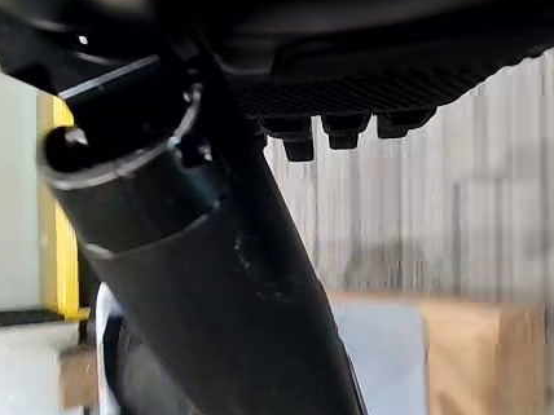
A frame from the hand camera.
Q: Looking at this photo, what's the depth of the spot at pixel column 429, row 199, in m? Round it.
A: The spot at pixel column 429, row 199 is at a depth of 0.75 m.
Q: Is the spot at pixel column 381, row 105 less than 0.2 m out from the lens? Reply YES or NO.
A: YES
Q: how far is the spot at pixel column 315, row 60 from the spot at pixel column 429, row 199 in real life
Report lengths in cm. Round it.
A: The 3D distance between the spot at pixel column 429, row 199 and the spot at pixel column 315, row 60 comes to 74 cm.
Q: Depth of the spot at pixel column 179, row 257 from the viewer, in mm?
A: The camera sees the spot at pixel column 179, row 257 at a depth of 67 mm.
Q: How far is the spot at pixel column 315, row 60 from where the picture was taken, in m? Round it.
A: The distance between the lens and the spot at pixel column 315, row 60 is 0.07 m.
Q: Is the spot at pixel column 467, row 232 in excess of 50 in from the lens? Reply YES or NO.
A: NO
